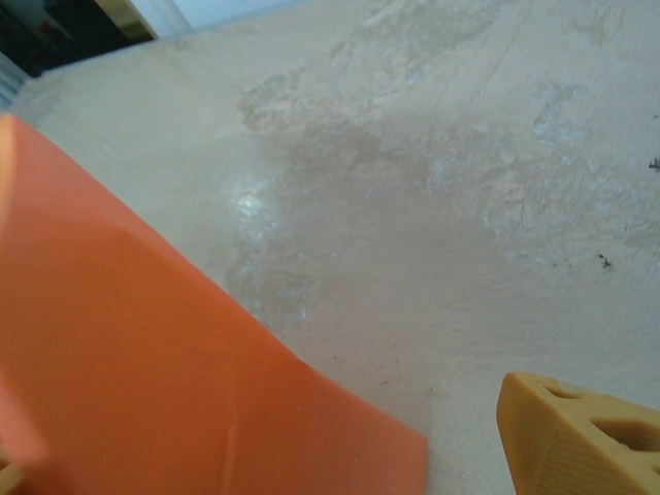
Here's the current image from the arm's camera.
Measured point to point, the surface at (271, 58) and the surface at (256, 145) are 12cm apart.
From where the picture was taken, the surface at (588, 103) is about 27cm away.
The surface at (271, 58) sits 43cm from the camera.
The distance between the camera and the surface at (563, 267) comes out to 23cm.
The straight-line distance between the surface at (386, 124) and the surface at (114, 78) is 42cm.
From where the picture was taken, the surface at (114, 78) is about 54cm away.
